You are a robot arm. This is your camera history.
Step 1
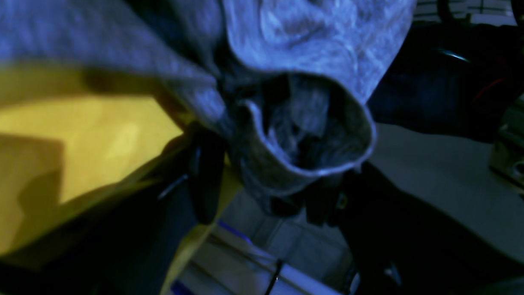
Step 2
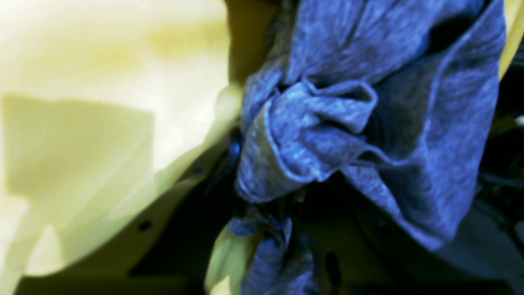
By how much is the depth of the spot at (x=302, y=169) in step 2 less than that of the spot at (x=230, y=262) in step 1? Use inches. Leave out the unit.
5.0
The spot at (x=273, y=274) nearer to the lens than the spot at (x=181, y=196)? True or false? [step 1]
False.
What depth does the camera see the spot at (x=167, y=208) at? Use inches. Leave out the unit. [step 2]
2.7
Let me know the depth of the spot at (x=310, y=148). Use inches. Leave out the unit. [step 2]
3.4
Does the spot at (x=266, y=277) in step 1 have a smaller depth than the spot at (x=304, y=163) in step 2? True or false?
False.
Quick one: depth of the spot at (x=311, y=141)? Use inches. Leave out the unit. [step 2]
3.4
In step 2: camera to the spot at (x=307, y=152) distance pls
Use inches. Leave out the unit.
3.4
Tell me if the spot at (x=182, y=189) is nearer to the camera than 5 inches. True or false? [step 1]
True.
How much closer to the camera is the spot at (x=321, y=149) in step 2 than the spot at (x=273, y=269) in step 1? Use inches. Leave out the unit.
4.4
